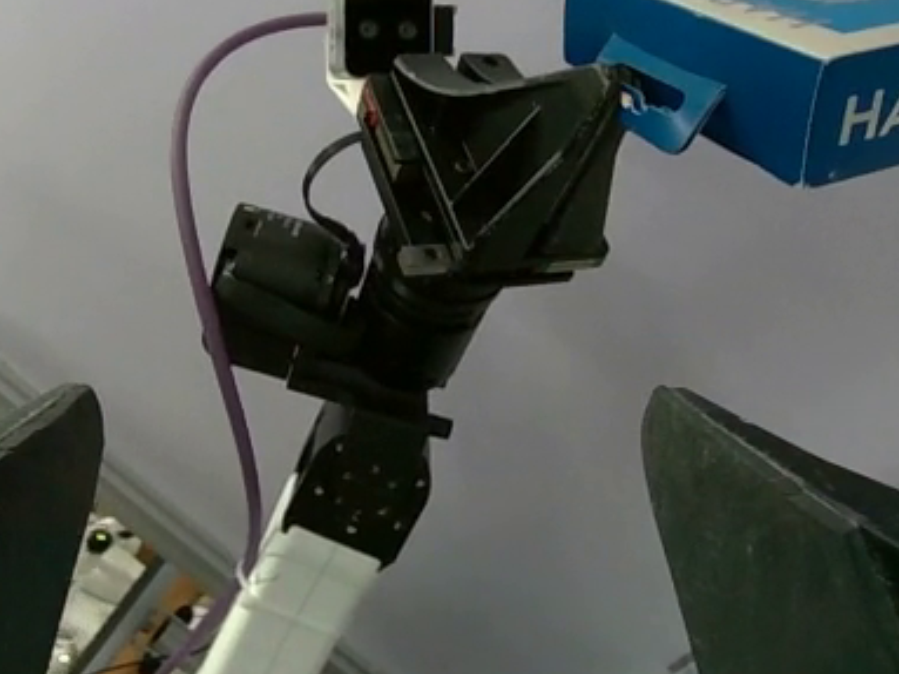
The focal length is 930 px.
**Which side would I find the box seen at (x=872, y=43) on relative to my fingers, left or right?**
Right

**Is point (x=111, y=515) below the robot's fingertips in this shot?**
Yes

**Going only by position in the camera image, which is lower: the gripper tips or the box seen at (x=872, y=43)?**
The gripper tips

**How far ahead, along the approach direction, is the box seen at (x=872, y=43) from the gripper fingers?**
Approx. 9.2 centimetres

